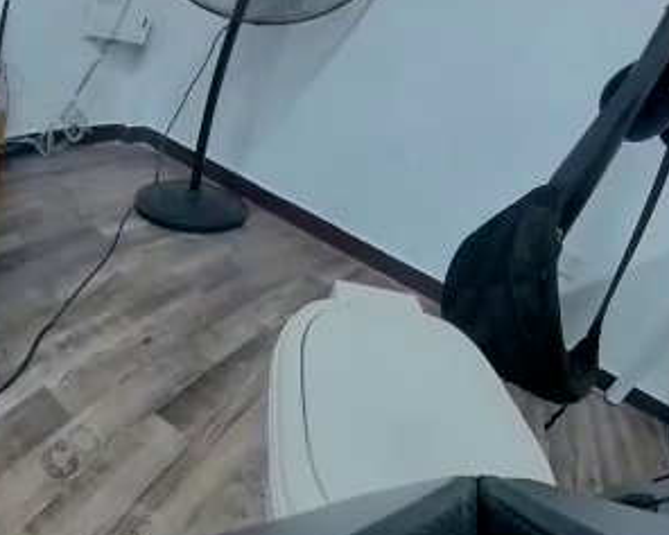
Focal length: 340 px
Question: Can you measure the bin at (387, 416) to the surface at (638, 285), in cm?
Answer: 117.7

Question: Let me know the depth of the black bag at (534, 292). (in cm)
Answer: 39.9

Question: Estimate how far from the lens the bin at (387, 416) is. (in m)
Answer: 0.243

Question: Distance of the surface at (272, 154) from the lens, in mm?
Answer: 1499

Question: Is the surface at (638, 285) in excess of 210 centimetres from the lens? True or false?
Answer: False.

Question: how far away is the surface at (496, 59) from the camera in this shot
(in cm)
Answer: 96.4

